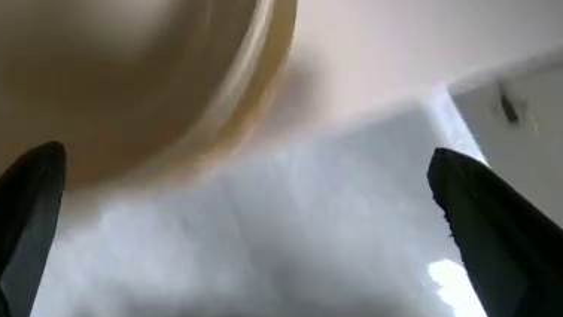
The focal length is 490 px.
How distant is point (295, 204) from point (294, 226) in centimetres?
2.9

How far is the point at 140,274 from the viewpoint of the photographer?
629 mm

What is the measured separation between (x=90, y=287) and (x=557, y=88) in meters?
0.574

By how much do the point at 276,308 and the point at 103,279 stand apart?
236 millimetres

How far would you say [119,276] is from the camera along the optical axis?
0.630 metres

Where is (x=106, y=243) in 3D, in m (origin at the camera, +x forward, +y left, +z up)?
(0.628, 0.236, -0.115)

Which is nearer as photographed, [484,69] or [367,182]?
[484,69]

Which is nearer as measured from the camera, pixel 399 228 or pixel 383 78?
pixel 383 78

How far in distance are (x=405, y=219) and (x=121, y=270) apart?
0.373 meters

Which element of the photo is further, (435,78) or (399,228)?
(399,228)

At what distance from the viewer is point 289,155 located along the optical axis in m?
0.624

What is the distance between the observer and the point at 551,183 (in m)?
0.387

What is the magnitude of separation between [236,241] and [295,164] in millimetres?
126

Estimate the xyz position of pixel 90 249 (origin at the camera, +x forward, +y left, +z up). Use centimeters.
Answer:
(62.8, 26.0, -12.4)

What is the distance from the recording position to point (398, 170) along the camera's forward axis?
616mm

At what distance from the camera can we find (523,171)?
42.7cm

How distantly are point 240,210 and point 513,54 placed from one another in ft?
1.497

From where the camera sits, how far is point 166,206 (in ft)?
2.050

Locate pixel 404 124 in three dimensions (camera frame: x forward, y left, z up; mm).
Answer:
(617, -146, 41)

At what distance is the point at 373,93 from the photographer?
20.5 centimetres

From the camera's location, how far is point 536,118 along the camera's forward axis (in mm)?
359
